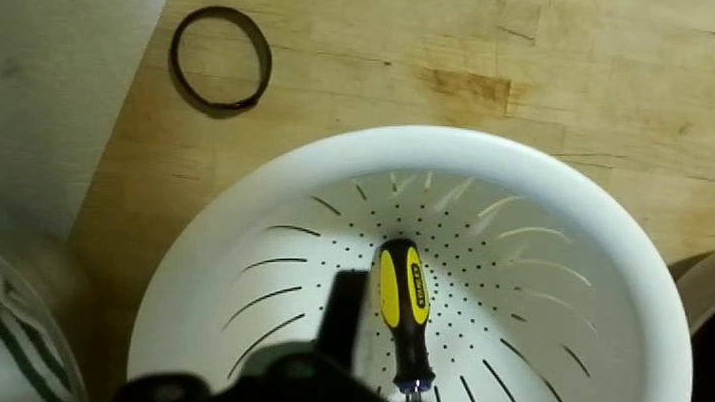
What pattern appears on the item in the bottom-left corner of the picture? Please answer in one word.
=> Stripes
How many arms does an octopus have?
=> An octopus has eight arms.
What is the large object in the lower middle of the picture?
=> It is a white colander with holes and slots.
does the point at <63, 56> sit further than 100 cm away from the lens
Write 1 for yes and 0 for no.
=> 0
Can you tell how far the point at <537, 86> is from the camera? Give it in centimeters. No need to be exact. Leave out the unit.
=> 44
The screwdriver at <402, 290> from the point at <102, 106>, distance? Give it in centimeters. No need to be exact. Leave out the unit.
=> 21
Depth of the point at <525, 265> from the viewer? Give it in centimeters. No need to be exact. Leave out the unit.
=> 46
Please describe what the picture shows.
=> The picture shows a white colander holding a yellow and black screwdriver on a wooden surface, with a dark ring lying nearby and parts of other objects at the edges.
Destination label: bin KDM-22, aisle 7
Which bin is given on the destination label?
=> Bin KDM-22
